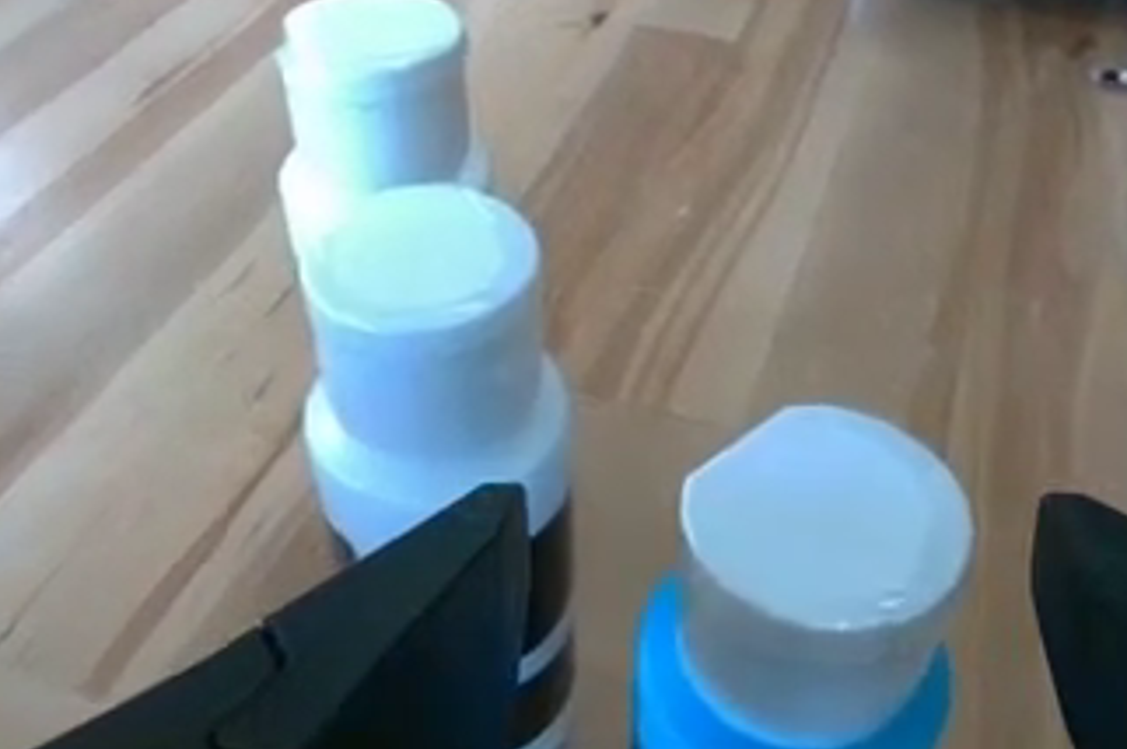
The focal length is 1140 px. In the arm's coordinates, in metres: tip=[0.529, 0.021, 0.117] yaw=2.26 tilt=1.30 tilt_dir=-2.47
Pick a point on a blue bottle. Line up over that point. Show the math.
Blue bottle: at (789, 687)
Going straight down, the gripper lands at: (787, 560)
Gap right in the image ≈ 0.000 m
Gap up in the image ≈ -0.012 m
Image right, in the arm's axes = (cos(yaw), sin(yaw)) = (cos(2.26), sin(2.26)) = (-0.636, 0.772)
Image up, in the arm's axes = (-sin(yaw), cos(yaw)) = (-0.772, -0.636)
Move = gap right × image right + gap up × image up = 0.000 × (-0.636, 0.772) + (-0.012) × (-0.772, -0.636) = (0.009, 0.008) m
New position = tip + move = (0.529, 0.021) + (0.009, 0.008) = (0.538, 0.029) m
Distance to move = √(0.009² + 0.008²) = 0.012 m
Already lined up (within 0.02 m)? 0.012 < 0.02, so yes
